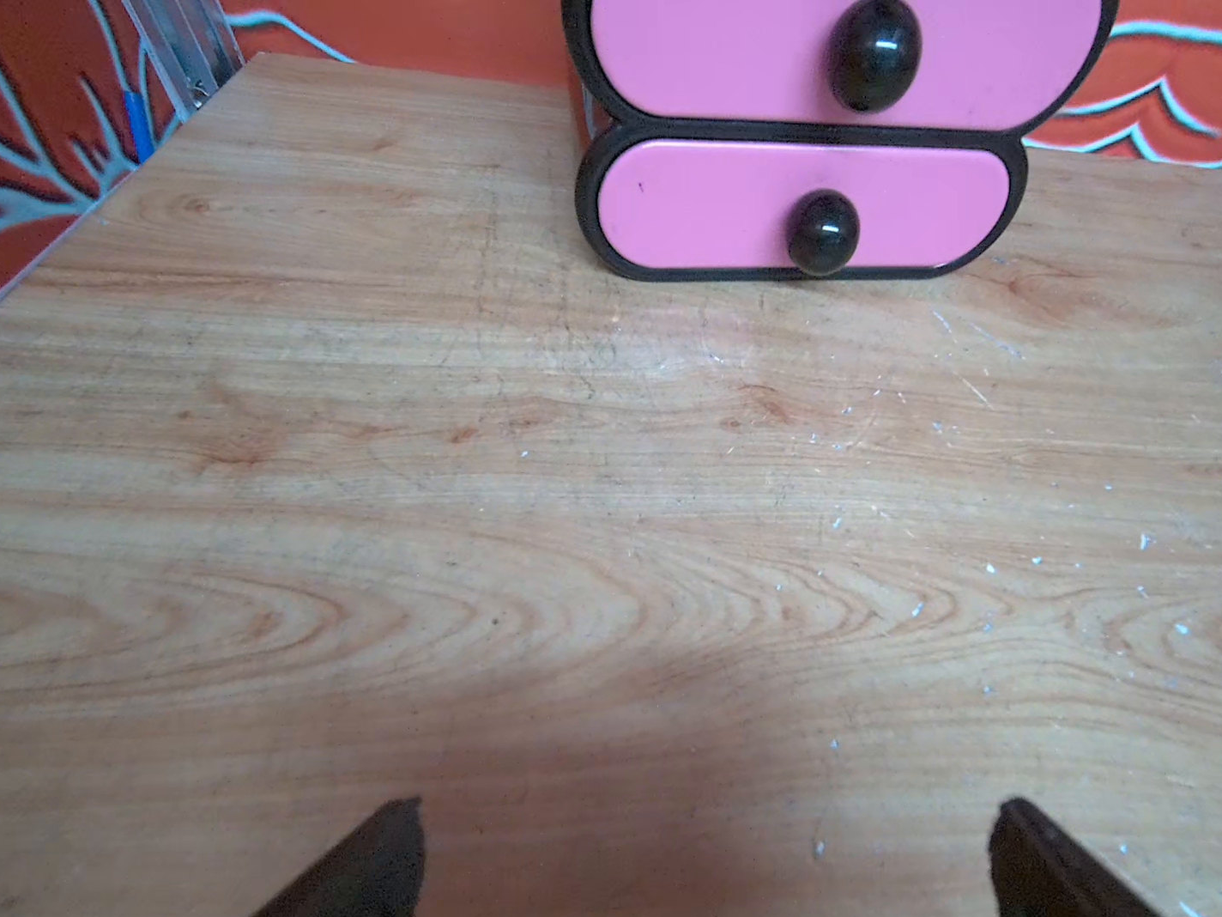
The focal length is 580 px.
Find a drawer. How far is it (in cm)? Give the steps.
Position in the image: (804, 205)
Edges: (577, 202), (1010, 214)
Size in the image = √((1010 - 577)² + (214 - 202)²) = 433 px
Physical size ≈ 19.3 cm
Distance = focal length · physical size / size in the image = 580 · 19.3 / 433 = 25.9 cm
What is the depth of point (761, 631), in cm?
17.3
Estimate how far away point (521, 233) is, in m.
0.273
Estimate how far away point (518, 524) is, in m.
0.184
